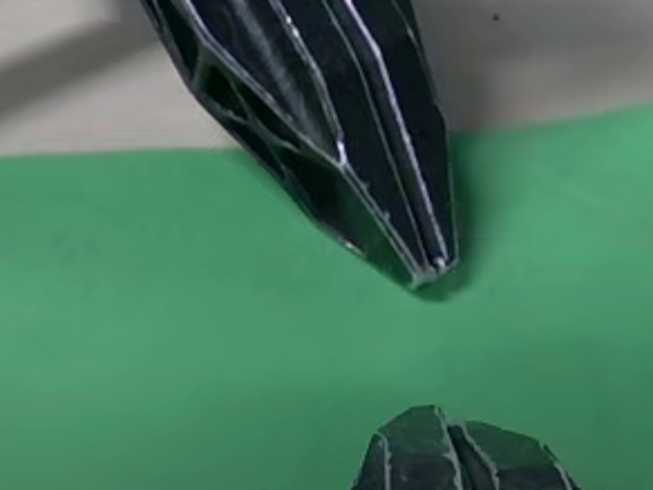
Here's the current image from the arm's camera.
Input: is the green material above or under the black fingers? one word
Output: under
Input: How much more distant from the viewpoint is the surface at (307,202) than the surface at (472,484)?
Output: 5.1 cm.
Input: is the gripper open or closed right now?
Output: open
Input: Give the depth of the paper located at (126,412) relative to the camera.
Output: 11.5 cm.
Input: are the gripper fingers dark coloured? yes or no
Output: yes
